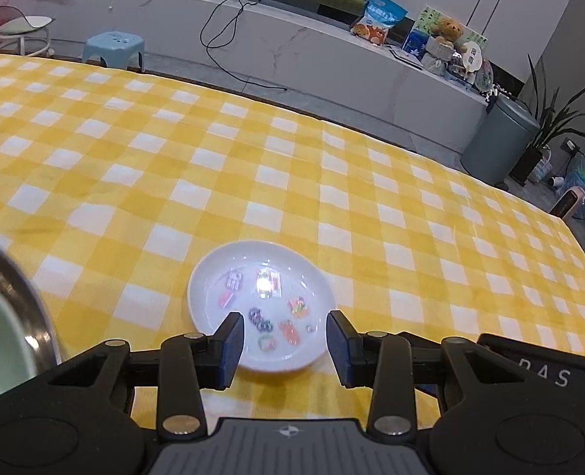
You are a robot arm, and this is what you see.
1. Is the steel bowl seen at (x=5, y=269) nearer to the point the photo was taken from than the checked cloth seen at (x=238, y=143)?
Yes
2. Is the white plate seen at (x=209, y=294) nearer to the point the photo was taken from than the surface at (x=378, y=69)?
Yes
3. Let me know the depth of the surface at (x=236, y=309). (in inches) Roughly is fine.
Maybe 8 in.
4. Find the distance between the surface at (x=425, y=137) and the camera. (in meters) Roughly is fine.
Roughly 1.53 m from the viewpoint.
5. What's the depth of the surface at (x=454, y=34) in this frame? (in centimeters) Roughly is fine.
Close to 134 cm.
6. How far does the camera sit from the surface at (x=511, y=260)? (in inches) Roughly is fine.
It's 14 in away.
